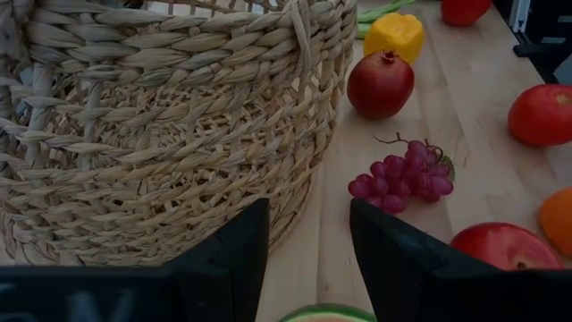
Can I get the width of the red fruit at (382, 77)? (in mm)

76 mm

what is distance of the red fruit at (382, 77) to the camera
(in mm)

343 mm

